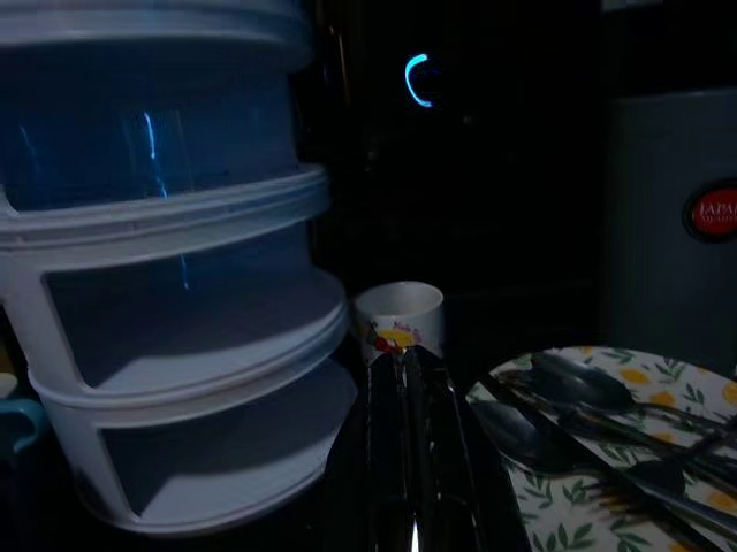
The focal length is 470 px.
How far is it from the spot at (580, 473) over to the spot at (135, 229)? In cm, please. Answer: 27.0 centimetres
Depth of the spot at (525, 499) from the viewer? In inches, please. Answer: 9.6 inches
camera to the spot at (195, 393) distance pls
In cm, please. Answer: 26.9 centimetres
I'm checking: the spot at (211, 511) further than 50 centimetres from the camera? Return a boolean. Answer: False
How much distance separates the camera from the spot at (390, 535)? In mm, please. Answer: 65 millimetres
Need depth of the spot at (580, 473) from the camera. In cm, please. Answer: 25.1 centimetres
